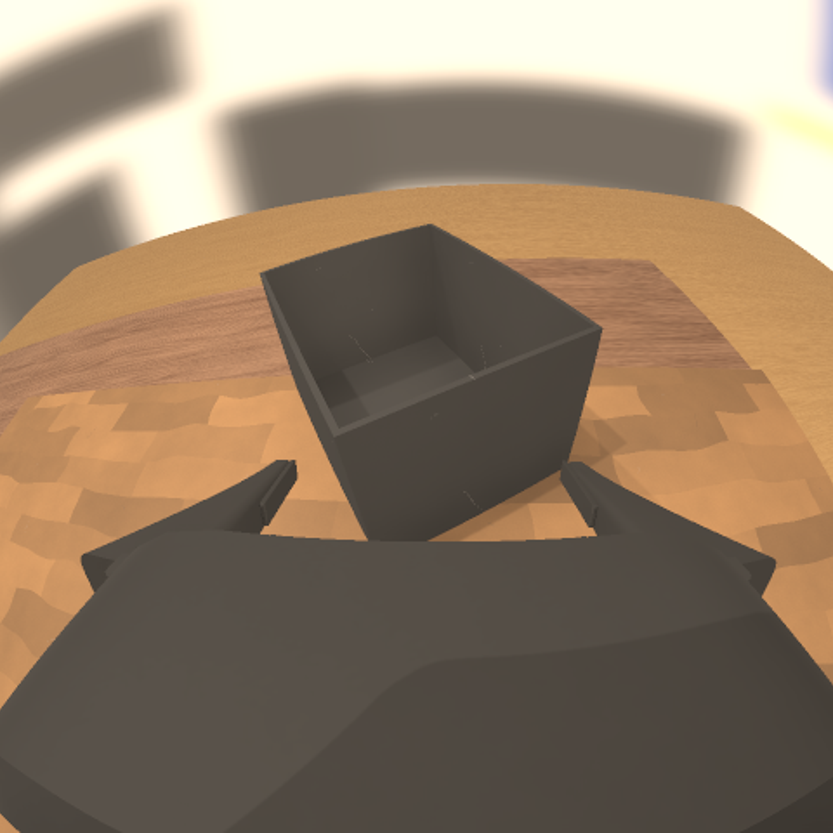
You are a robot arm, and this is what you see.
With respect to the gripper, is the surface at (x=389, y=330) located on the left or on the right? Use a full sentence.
For alignment with the surface at (x=389, y=330), the direction of travel is left.
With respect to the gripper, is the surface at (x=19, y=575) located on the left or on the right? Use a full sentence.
For alignment with the surface at (x=19, y=575), the direction of travel is left.
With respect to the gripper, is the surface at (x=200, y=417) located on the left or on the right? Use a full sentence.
For alignment with the surface at (x=200, y=417), the direction of travel is left.
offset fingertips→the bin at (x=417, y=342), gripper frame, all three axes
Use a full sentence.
For the tool tip to get to the bin at (x=417, y=342), move it 0.8 cm to the left, 0.7 cm up and 18.8 cm forward.
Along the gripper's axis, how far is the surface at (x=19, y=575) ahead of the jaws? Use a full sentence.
In the gripper's forward direction, the gap from the tips to the surface at (x=19, y=575) measures 2.2 cm.
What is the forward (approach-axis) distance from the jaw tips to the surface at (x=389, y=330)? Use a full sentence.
The remaining forward travel before the fingers are even with the surface at (x=389, y=330) is 17.3 cm.
